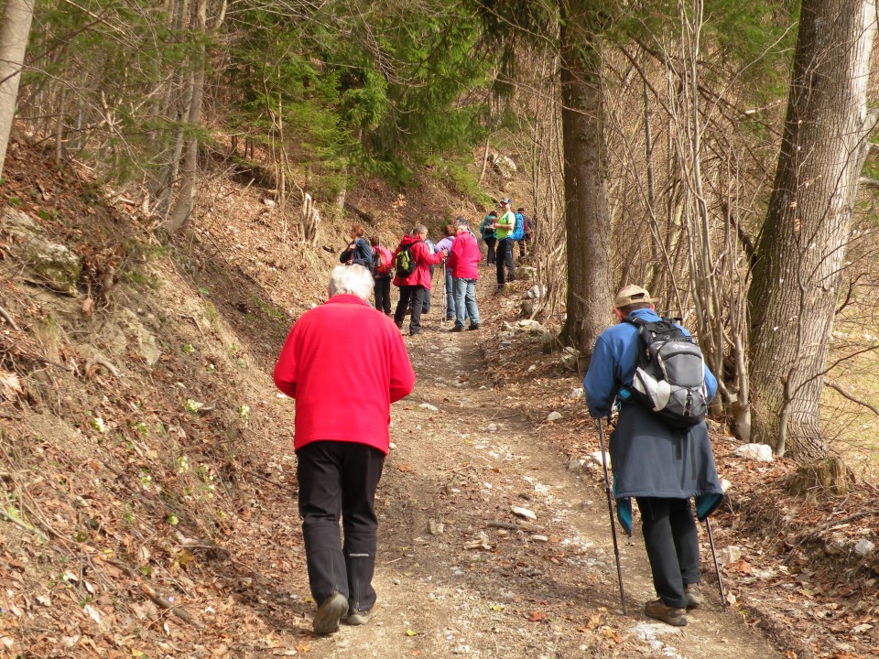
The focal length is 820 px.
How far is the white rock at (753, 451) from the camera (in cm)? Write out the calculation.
Endpoints: (732, 451), (773, 457)
True size ≈ 38.3 cm
Size in pixels = √((773 − 732)² + (457 − 451)²) = 41 px
Distance = focal length × true size ÷ size in pixels = 820 × 38.3 ÷ 41 = 766.0 cm
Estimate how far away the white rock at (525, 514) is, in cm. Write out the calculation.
Endpoints: (510, 508), (536, 518)
True size ≈ 23.4 cm
Size in pixels = √((536 − 510)² + (518 − 508)²) = 28 px
Distance = focal length × true size ÷ size in pixels = 820 × 23.4 ÷ 28 = 685.3 cm
